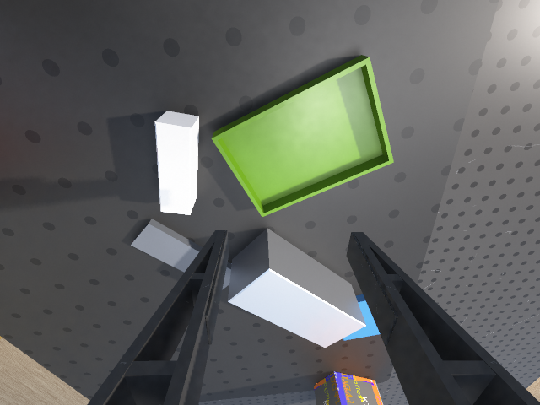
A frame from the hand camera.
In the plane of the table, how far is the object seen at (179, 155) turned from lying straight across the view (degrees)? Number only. 79
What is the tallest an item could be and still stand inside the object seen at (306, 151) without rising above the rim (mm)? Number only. 9
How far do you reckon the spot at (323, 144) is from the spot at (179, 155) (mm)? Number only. 82
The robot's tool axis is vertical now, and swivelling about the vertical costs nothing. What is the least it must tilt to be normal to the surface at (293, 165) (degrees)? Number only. 0
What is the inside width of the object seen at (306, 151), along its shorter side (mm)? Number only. 56
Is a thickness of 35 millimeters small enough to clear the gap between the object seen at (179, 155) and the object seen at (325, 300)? yes
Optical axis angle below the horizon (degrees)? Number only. 56
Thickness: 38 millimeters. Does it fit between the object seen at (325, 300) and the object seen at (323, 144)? no
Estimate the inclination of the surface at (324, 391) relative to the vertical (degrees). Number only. 0
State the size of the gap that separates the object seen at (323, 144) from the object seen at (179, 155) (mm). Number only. 9
